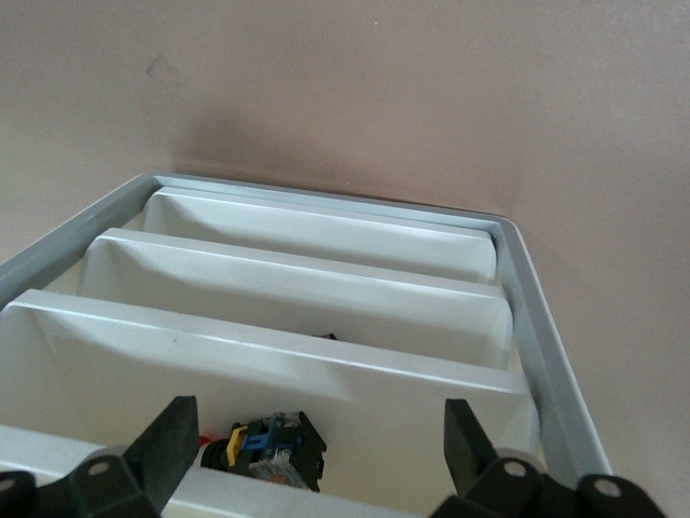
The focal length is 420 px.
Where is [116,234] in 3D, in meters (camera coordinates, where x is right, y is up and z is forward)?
(-0.146, 0.018, 0.262)

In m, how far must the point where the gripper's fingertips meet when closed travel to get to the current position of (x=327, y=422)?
0.056

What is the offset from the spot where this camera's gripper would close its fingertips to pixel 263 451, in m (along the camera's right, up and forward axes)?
(-0.033, -0.034, 0.048)

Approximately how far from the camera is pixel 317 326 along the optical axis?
0.278 m

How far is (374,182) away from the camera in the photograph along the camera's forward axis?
1.008 ft

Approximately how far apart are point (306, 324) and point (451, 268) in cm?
11.2

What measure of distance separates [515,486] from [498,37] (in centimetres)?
23.9

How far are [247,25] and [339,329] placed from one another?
0.668ft

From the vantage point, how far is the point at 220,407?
22.9 centimetres

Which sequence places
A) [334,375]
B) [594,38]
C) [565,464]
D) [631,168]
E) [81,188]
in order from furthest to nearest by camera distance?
[81,188] > [631,168] > [594,38] > [334,375] > [565,464]

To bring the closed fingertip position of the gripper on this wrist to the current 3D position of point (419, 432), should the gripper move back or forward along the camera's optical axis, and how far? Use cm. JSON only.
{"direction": "forward", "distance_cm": 3.9}

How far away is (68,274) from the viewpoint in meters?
0.243

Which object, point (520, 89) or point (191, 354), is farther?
point (520, 89)

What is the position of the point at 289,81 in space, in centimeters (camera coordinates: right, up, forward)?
(-3.9, 12.2, 27.8)

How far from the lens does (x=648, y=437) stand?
39.3cm

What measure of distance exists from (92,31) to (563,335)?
42.3cm

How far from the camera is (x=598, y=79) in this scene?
24.4 centimetres

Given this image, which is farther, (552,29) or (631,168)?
(631,168)

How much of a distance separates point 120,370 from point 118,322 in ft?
0.130

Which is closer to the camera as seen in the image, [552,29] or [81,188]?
[552,29]

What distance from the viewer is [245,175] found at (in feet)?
1.063

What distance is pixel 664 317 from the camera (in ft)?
1.053

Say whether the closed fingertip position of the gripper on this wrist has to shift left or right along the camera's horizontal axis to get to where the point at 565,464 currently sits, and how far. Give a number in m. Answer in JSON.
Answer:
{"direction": "right", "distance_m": 0.090}

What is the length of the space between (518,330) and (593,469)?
8.5 cm

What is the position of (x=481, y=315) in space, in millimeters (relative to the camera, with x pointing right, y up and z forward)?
(77, -30, 242)

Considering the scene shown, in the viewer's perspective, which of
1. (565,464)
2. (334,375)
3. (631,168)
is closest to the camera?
(565,464)

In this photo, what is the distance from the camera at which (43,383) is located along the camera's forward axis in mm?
225
